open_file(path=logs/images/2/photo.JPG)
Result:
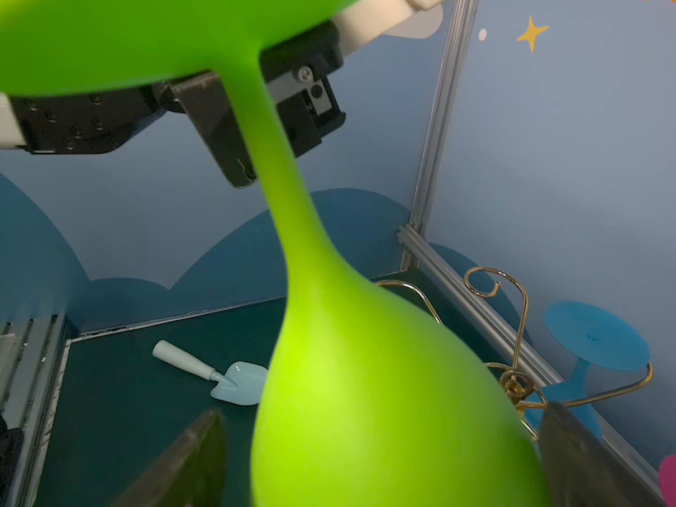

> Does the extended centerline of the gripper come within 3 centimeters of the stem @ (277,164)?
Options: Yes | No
No
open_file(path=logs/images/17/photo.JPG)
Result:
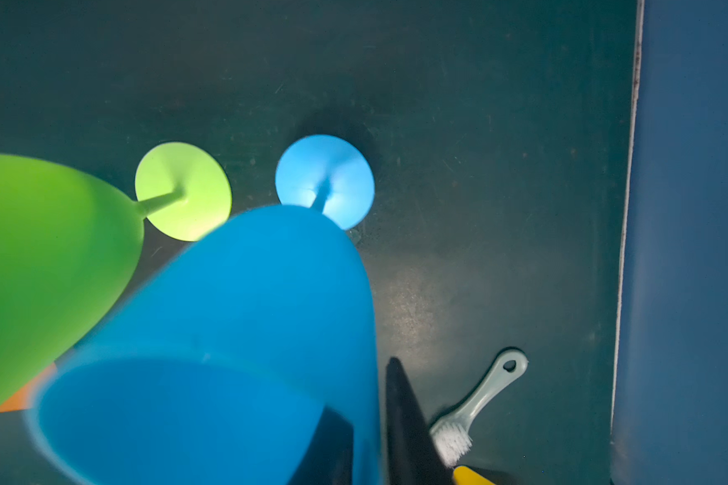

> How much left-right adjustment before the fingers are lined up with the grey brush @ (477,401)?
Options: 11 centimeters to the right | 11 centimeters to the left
11 centimeters to the right
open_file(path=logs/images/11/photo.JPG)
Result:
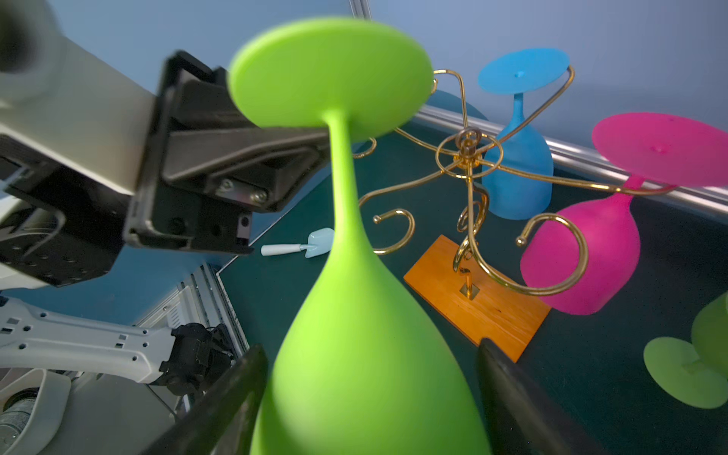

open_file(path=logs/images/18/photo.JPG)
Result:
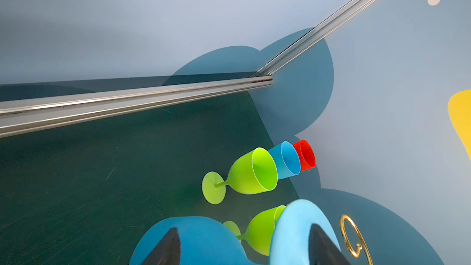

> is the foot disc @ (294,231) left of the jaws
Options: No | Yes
No
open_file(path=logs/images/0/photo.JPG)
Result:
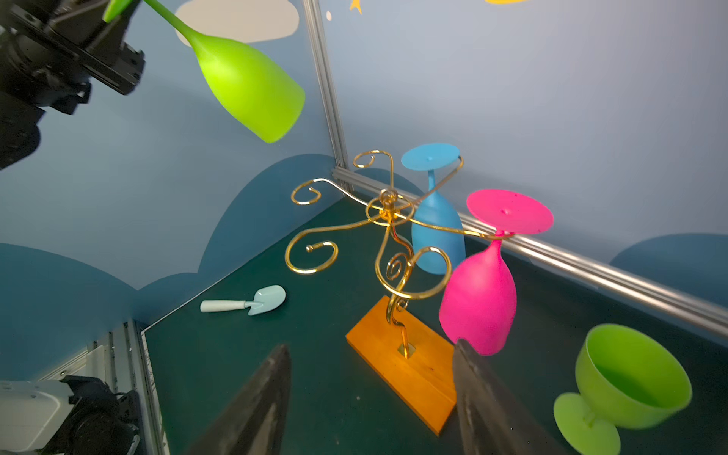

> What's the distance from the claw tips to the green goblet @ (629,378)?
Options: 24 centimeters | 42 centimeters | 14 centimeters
42 centimeters
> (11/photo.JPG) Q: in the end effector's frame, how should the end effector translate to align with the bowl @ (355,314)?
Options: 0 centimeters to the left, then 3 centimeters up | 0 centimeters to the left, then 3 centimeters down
0 centimeters to the left, then 3 centimeters up
